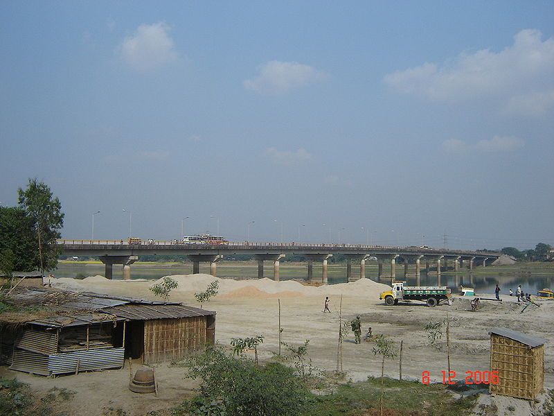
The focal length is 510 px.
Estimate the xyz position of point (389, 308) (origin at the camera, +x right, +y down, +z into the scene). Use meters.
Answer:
(12.73, 11.32, 57.94)

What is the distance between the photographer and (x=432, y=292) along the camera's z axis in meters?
57.4

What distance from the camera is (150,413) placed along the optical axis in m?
17.9

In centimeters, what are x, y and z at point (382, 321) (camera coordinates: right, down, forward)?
(962, 1031, 4666)

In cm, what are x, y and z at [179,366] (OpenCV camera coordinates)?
(-479, 774, 2506)

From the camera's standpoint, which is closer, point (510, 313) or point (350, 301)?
point (510, 313)

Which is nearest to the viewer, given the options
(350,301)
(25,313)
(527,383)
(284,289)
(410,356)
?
(527,383)

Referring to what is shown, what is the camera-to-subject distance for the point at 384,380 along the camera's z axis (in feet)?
75.2

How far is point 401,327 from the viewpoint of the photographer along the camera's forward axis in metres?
42.6

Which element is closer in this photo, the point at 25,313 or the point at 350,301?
the point at 25,313

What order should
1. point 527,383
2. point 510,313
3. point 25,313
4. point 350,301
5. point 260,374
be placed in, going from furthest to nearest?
point 350,301 → point 510,313 → point 25,313 → point 527,383 → point 260,374

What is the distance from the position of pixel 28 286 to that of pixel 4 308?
481 inches

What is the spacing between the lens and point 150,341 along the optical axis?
998 inches

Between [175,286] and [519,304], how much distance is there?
36070mm

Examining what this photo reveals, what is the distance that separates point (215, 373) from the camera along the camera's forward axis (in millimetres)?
16609

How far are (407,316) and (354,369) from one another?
993 inches

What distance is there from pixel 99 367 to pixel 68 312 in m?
3.36

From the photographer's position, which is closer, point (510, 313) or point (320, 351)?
point (320, 351)

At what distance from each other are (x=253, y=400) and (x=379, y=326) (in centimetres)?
3148

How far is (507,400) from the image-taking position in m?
18.4

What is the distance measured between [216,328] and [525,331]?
24086 mm

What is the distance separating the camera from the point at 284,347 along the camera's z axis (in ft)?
104

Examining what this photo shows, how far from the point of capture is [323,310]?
54156mm
